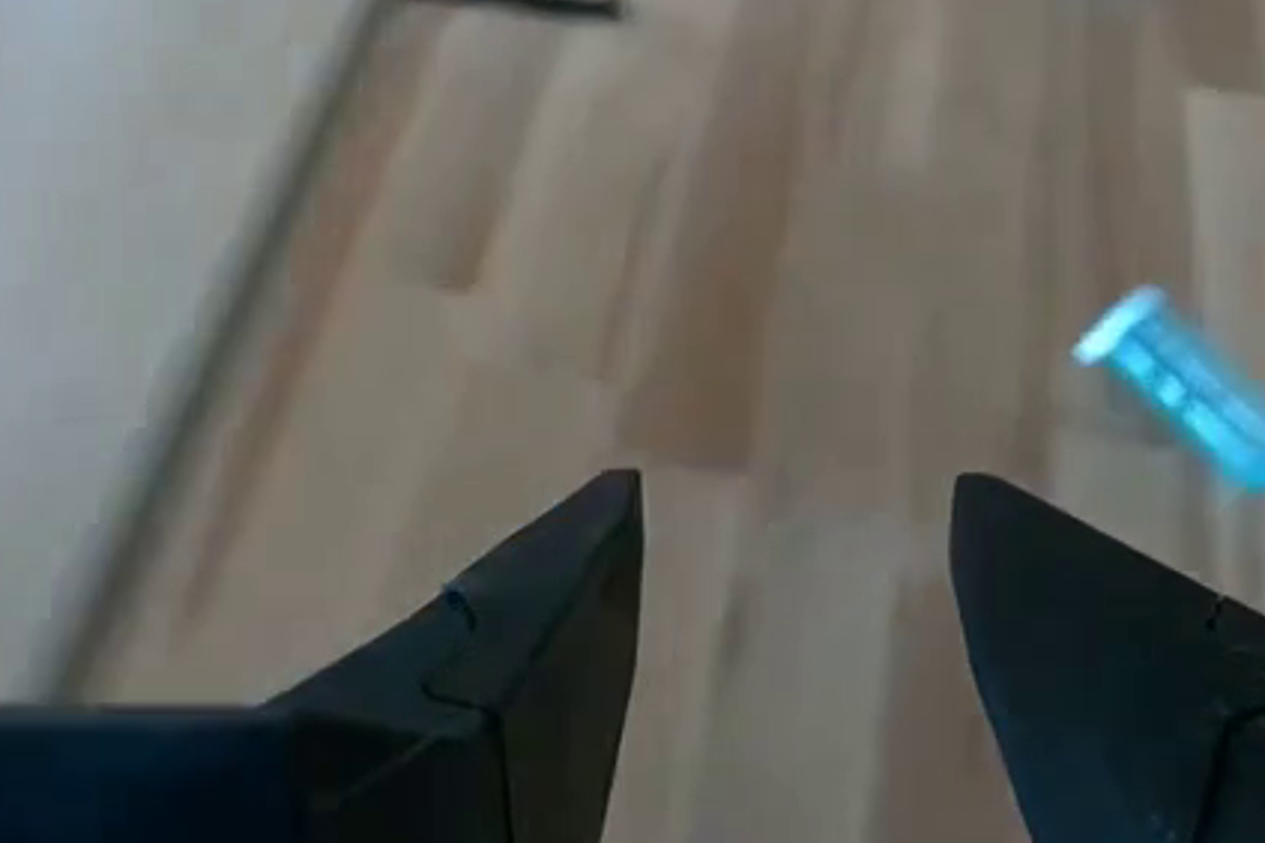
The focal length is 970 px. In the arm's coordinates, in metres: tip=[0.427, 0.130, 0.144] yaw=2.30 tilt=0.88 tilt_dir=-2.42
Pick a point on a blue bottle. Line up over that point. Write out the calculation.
Blue bottle: at (1221, 414)
Going straight down, the gripper lands at: (767, 737)
Gap right in the picture ≈ 0.129 m
Gap up in the picture ≈ 0.083 m
Picture right, in the arm's axes = (cos(yaw), sin(yaw)) = (cos(2.30), sin(2.30)) = (-0.666, 0.746)
Picture up, in the arm's axes = (-sin(yaw), cos(yaw)) = (-0.746, -0.666)
Move = gap right * picture right + gap up * picture up = 0.129 * (-0.666, 0.746) + 0.083 * (-0.746, -0.666) = (-0.148, 0.041) m
Goal = tip + move = (0.427, 0.130) + (-0.148, 0.041) = (0.279, 0.171) m
Length of the move = sqrt((-0.148)^2 + 0.041^2) = 0.154 m
Lined up to begin with (within 0.02 m)? 0.154 >= 0.02, so no
